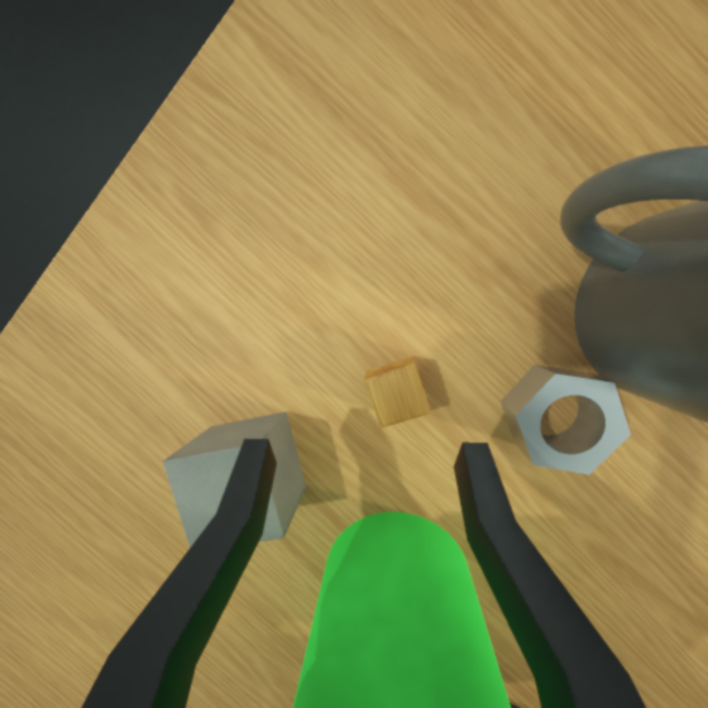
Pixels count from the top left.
Of the nut at (x=584, y=433) and the mug at (x=398, y=623), the camera is closer to the mug.
The depth of the point at (x=444, y=181) is 15.0 centimeters.
When the block at (x=396, y=392) and the point at (x=81, y=302) are compared by distance to the camera, the closer is the block at (x=396, y=392).
Going straight from the mug at (x=398, y=623) to the nut at (x=584, y=433) covers 10.5 centimeters.
The camera depth at the point at (x=309, y=362) is 16.7 centimeters.
From the lens, the point at (x=267, y=124) is about 15.3 centimeters away.
The distance between the lens and the point at (x=335, y=148) is 15.2 centimeters.
Seen from the camera, the point at (x=626, y=104) lies at a depth of 14.0 centimeters.
